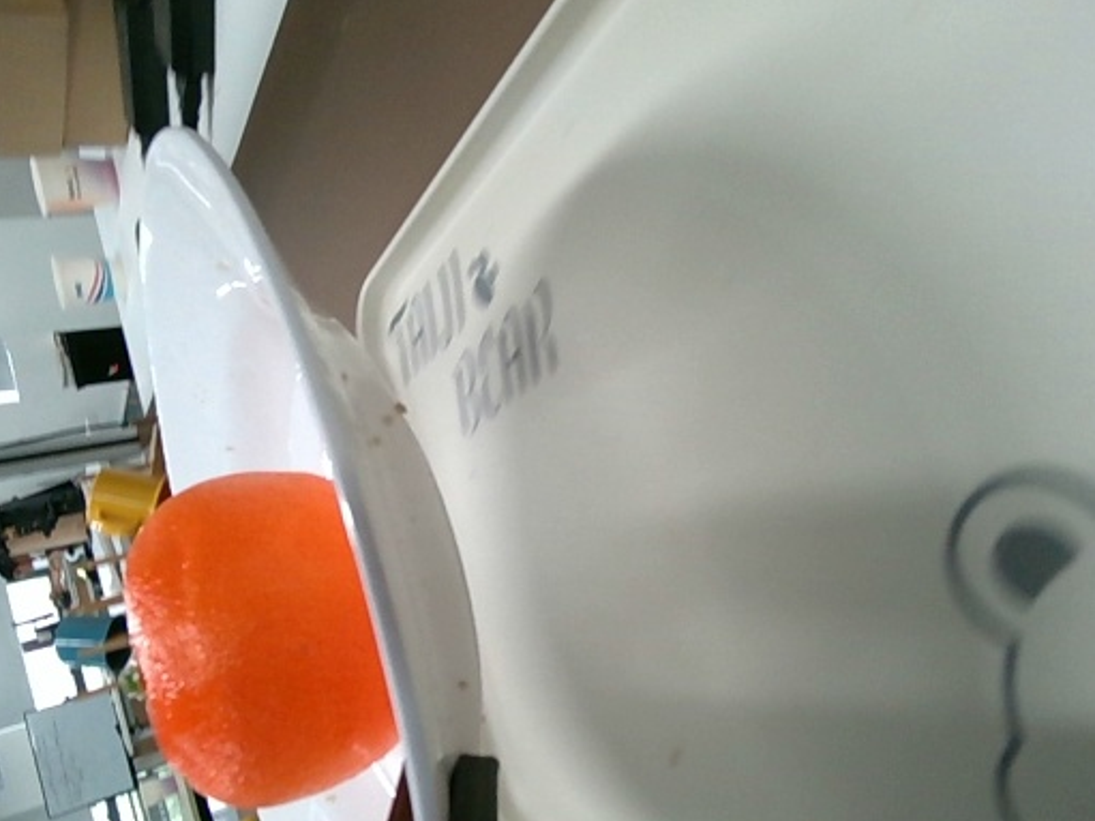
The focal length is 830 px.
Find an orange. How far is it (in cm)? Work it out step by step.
Position in the image: (251, 624)
Endpoints: (215, 481), (291, 798)
Size in pixels = sqrt((291 - 215)**2 + (798 - 481)**2) = 326 px
True size ~ 8.2 cm
Depth = focal length * true size / size in pixels = 830 * 8.2 / 326 = 20.9 cm
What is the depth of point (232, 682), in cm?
18.8
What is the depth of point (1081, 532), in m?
0.144
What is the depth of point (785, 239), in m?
0.185
